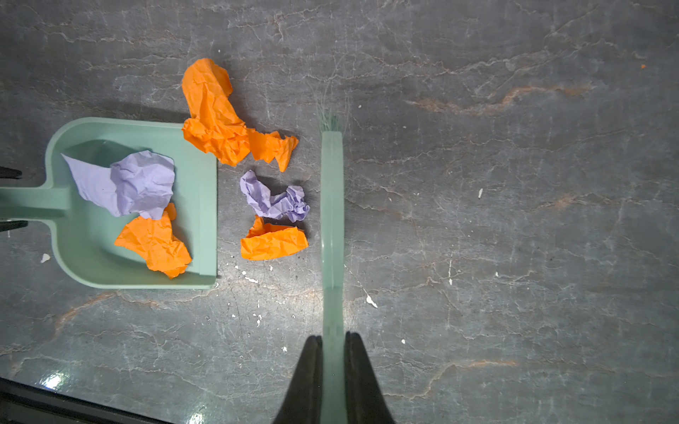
- 3D distance between point [330, 40] and point [99, 193] (cm): 24.4
- distance from camera to point [93, 216] (cm): 22.6
- measured distance point [433, 331] to point [305, 110] (cm): 25.0
- lens-to-point [433, 331] distance (cm): 25.2
